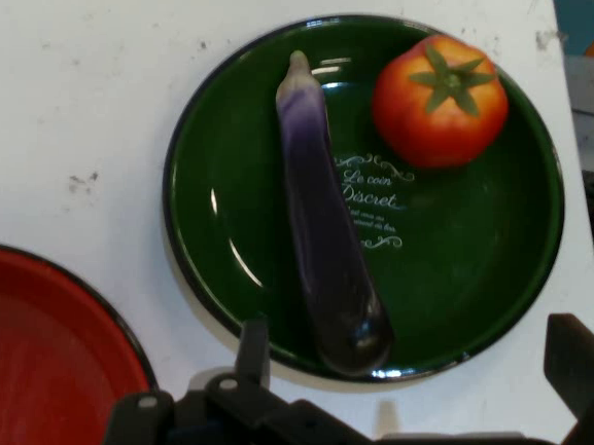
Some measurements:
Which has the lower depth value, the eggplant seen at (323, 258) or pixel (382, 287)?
The eggplant seen at (323, 258)
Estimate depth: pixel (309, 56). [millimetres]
397 millimetres
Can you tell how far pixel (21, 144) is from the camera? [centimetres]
39.1 centimetres
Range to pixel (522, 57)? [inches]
16.6 inches
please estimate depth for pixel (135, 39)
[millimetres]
420 millimetres
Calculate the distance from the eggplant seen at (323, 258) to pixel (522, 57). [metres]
0.218 metres
